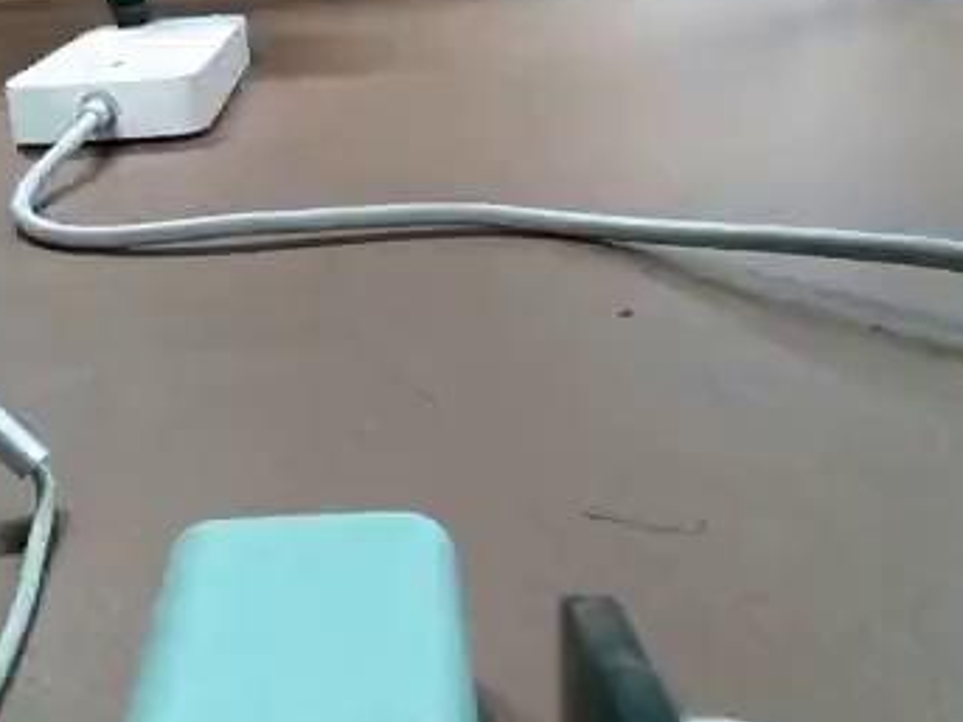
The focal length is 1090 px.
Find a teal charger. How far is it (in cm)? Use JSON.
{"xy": [296, 658], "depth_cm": 12.8}
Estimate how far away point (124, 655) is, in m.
0.17
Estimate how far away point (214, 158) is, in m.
0.43
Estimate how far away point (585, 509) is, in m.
0.20
